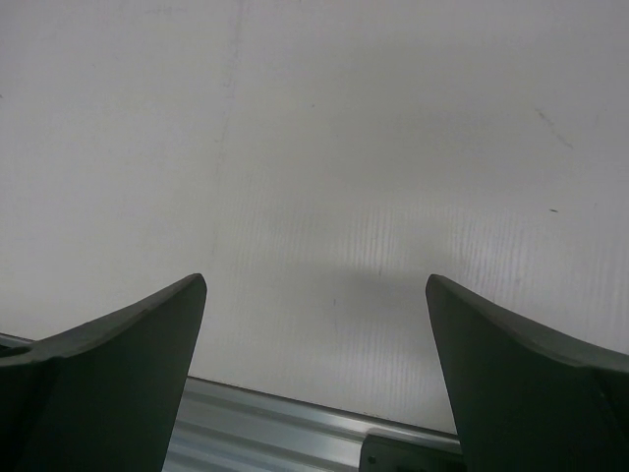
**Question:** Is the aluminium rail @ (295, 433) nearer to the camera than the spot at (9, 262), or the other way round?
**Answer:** The aluminium rail @ (295, 433).

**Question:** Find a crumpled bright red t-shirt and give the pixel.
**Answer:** Not found.

